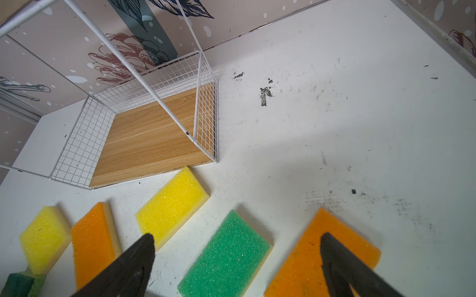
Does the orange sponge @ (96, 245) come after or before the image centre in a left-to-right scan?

Before

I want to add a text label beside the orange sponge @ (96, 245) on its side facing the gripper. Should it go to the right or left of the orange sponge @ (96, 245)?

Right

